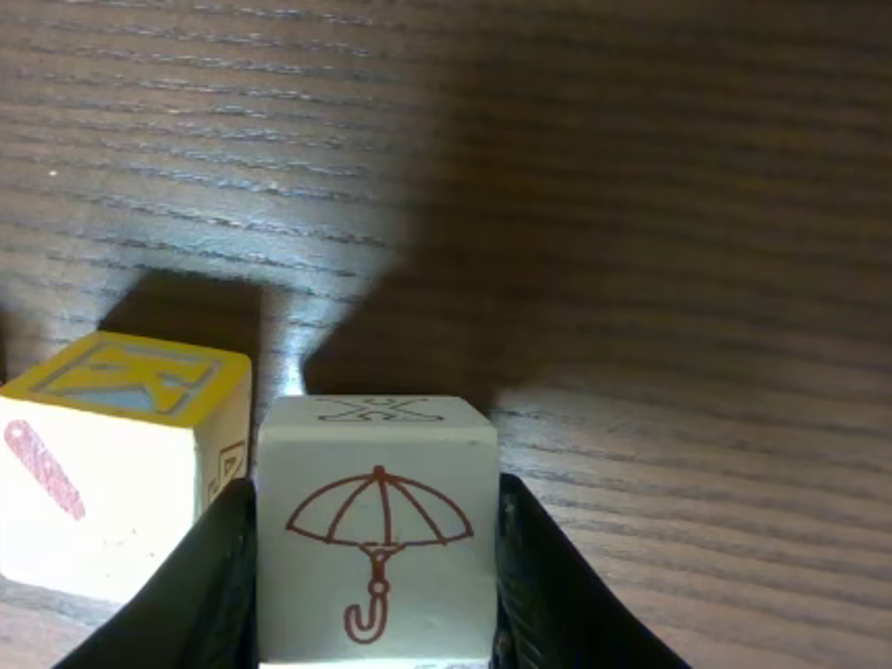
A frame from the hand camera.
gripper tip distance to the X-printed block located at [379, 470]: 0.015 m.
